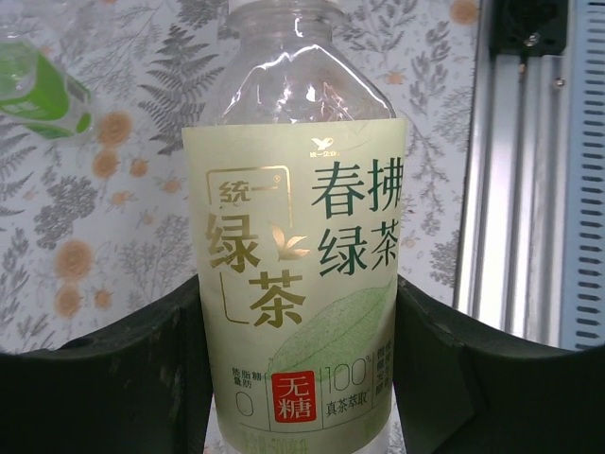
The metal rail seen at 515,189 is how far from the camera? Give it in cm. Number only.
35.0
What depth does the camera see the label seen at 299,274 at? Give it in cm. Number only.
9.1
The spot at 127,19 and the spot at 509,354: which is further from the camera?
spot at 127,19
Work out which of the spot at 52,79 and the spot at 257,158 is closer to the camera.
spot at 257,158
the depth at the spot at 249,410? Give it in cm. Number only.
10.5
